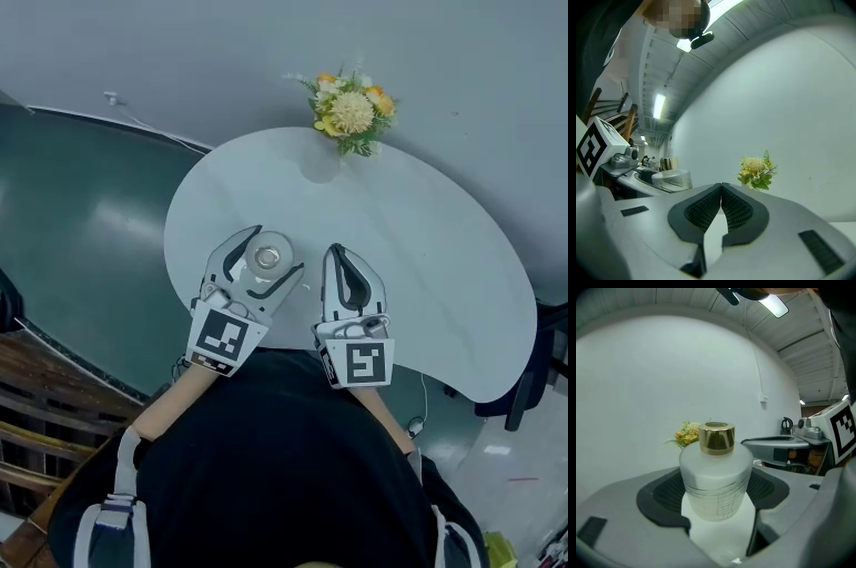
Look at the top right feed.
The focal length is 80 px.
**Question:** What's the depth of the bottle near (672, 179) in this frame?
**Answer:** about 4.0 inches

**Question:** Tell me how far into the scene the spot at (710, 160) sits, measured from the camera.
**Answer:** about 31.3 inches

**Question:** How far back from the lens is the spot at (666, 112)?
**Answer:** about 93.3 inches

**Question:** Tell me how far into the scene the spot at (708, 150) sits, measured from the camera.
**Answer:** about 33.3 inches

**Question:** Camera-to-spot at (773, 146) range?
**Answer:** about 15.2 inches

**Question:** How distant is the bottle near (672, 179) from the spot at (708, 150)?
**Answer:** about 29.4 inches

**Question:** In three-dimensional space, how far apart are the spot at (773, 146) and the spot at (666, 112)?
**Answer:** about 113.7 inches

